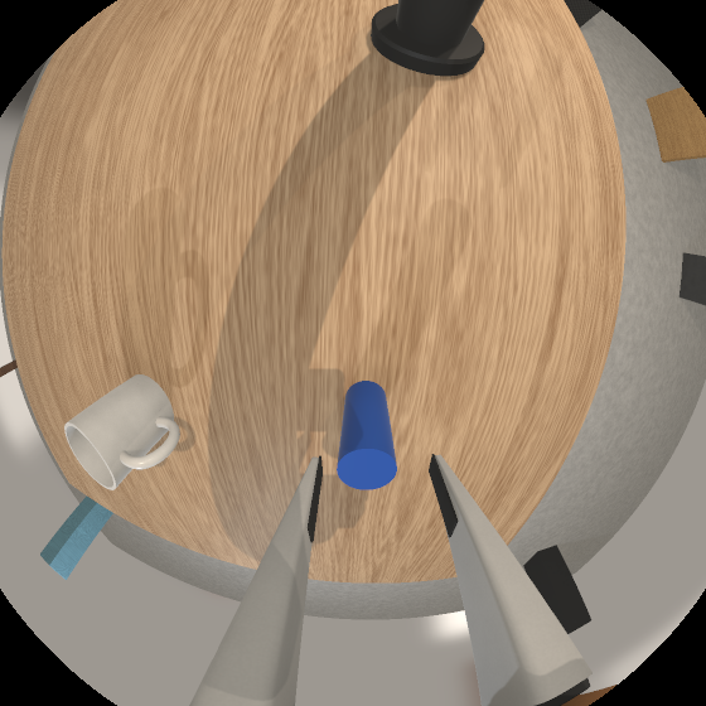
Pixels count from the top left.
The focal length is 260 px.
Seen from the camera, which is farther off, the mug at pixel x=124, y=431 or the spot at x=647, y=378?
spot at x=647, y=378

Depth of the cylinder at pixel x=366, y=439 from the viewer (cm)? Just the number.
13.0

Depth estimate for the spot at x=107, y=440, please. I need it in cm. Just the number.
13.0

Find the distance between the cylinder at pixel x=366, y=439 and the mug at pixel x=124, y=431. I need it in cm. Just the number.
19.2

ok so the spot at x=622, y=367 and the spot at x=206, y=231, which one is further away from the camera in this shot
spot at x=622, y=367

Looking at this photo, what's the depth of the spot at x=264, y=261 (cm)? Just the number.
16.9

